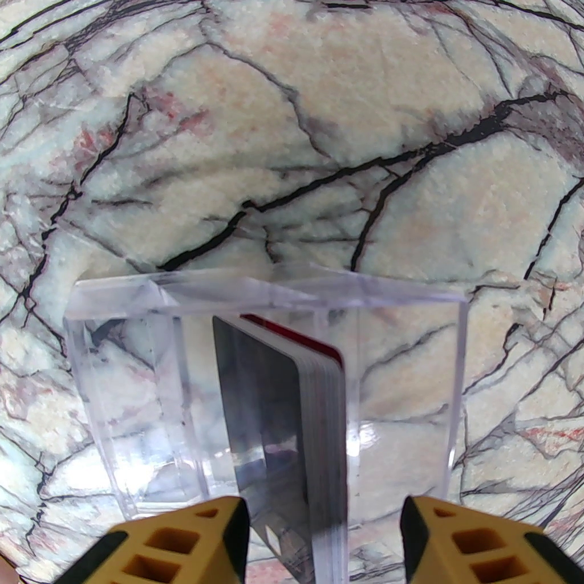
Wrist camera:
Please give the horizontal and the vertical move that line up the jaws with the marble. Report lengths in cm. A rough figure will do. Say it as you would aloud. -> Right by five centimetres / up by seven centimetres.
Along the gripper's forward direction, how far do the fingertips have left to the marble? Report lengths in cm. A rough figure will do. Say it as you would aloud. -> Eleven centimetres.
